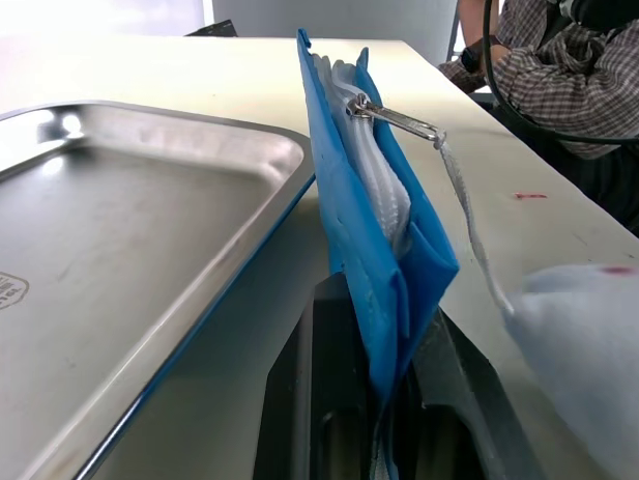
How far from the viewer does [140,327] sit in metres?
0.155

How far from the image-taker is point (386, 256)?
0.201ft

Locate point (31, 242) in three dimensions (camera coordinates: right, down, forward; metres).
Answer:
(-0.142, 0.001, 0.200)

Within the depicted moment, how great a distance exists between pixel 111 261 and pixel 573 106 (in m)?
0.655

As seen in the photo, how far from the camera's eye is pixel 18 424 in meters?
0.122

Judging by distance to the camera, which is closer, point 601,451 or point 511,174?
point 601,451

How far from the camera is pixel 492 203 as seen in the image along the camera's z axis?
24.4cm

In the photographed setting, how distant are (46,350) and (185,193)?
4.66 inches

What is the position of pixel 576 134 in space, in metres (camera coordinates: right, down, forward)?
(0.392, -0.161, 0.611)

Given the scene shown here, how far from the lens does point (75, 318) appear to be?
15.9 cm

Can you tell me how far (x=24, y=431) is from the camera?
0.394ft

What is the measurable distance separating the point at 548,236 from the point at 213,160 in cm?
20.3

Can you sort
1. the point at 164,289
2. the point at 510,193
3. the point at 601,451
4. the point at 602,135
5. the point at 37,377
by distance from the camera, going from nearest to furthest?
the point at 601,451 < the point at 37,377 < the point at 164,289 < the point at 510,193 < the point at 602,135

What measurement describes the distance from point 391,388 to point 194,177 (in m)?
0.223

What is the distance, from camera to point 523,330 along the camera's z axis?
135 millimetres

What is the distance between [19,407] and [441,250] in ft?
0.457

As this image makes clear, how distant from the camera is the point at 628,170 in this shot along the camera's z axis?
722 mm

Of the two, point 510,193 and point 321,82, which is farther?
point 510,193

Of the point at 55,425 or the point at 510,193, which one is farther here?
the point at 510,193

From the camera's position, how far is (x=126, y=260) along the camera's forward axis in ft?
0.621

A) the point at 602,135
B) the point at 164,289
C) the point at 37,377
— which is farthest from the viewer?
the point at 602,135

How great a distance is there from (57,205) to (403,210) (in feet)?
0.744

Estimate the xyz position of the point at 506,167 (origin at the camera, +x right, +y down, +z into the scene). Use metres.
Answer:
(0.132, -0.051, 0.285)
